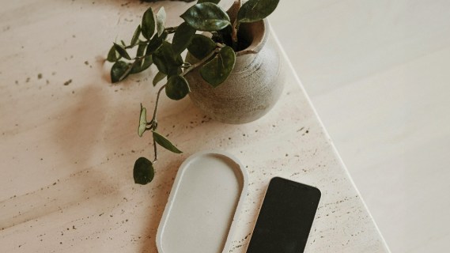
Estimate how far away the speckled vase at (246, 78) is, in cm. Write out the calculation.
Endpoints: (200, 109), (276, 41)
Actual span ≈ 14.8 cm
Span in pixels = sqrt((276 - 200)^2 + (109 - 41)^2) = 102 px
Focal length ≈ 610 px
Depth = focal length * actual span / span in pixels = 610 * 14.8 / 102 = 88.5 cm
